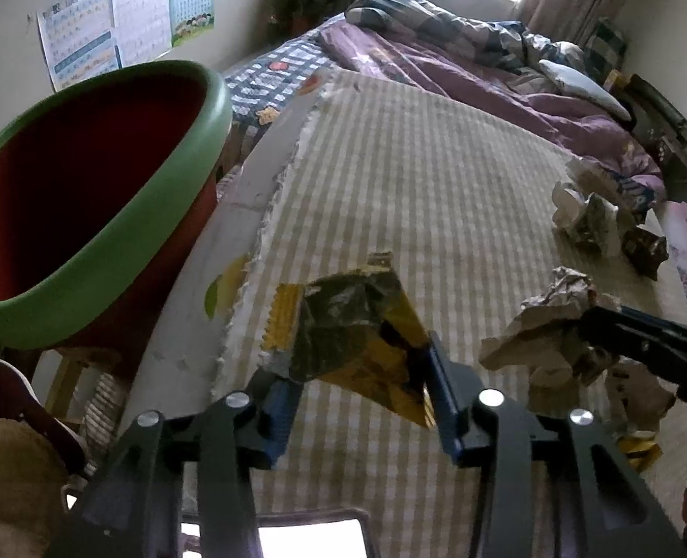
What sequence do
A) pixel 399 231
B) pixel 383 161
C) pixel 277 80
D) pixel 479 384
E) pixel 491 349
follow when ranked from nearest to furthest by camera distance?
1. pixel 479 384
2. pixel 491 349
3. pixel 399 231
4. pixel 383 161
5. pixel 277 80

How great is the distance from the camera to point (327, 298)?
0.095m

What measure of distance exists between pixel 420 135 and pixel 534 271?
0.157 meters

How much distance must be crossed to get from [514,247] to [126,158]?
35.7cm

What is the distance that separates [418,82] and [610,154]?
868mm

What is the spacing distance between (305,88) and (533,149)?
0.865 ft

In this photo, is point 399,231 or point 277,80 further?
point 277,80

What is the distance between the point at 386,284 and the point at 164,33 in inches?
76.03

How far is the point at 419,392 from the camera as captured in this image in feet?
0.348

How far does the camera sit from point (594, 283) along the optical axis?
205 mm

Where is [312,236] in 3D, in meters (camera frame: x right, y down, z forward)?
(-0.018, -0.026, 0.186)

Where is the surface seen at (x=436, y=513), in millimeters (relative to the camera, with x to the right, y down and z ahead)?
(43, 117, 118)

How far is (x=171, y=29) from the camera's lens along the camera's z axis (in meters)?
1.112

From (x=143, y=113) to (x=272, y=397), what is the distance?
0.907 feet

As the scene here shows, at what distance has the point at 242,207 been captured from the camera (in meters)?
0.190

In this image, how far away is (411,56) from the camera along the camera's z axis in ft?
3.389

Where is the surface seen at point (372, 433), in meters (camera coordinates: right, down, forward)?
(0.013, 0.074, 0.137)

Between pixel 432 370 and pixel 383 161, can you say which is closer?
pixel 432 370

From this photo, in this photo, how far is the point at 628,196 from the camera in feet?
0.736

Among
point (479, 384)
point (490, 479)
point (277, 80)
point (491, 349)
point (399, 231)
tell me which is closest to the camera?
point (490, 479)

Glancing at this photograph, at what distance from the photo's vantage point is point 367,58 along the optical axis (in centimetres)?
100.8

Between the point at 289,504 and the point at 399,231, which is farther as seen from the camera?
the point at 399,231

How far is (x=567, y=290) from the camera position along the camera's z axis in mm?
128
